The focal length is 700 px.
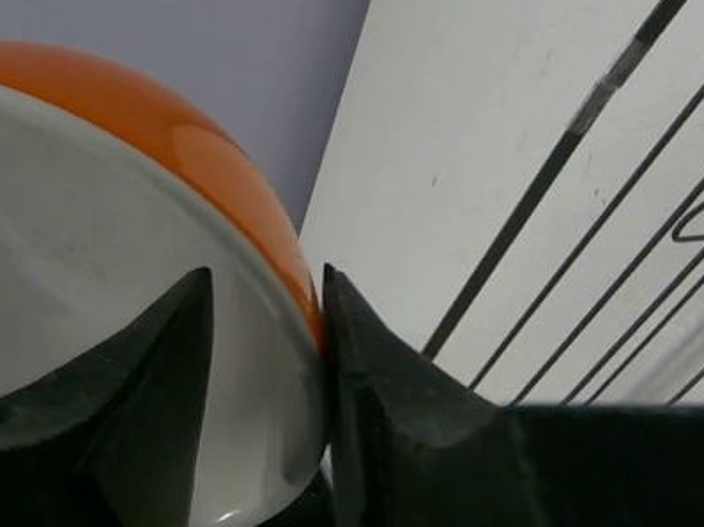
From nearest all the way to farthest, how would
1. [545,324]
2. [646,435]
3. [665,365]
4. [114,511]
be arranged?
[646,435]
[114,511]
[665,365]
[545,324]

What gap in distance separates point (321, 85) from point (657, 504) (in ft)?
2.62

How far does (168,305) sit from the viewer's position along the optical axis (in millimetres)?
116

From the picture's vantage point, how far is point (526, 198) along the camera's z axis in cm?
32.1

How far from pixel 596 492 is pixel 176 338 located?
0.08 meters

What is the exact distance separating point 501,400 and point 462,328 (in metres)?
0.07

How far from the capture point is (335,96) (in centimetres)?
81.4

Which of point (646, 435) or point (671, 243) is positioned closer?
point (646, 435)

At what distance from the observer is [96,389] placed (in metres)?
0.08

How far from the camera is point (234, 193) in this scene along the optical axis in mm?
113

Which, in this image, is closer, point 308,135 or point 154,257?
point 154,257

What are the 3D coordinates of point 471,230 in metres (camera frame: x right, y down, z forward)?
(0.090, -0.026, 0.539)

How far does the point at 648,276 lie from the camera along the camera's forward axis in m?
0.40

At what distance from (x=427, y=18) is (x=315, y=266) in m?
0.30

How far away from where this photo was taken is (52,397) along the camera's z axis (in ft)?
0.26

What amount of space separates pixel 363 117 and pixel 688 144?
38.6 centimetres

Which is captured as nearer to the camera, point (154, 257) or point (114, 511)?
point (114, 511)

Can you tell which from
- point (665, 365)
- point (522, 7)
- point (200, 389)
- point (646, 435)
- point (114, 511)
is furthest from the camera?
point (522, 7)

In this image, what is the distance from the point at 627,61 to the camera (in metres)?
0.28

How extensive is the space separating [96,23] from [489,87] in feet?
1.35

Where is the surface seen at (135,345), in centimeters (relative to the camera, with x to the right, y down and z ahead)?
(-3.1, 1.2, 9.8)

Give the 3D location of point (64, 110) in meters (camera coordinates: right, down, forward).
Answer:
(-0.042, -0.022, 0.096)

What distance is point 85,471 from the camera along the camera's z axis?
0.198 feet
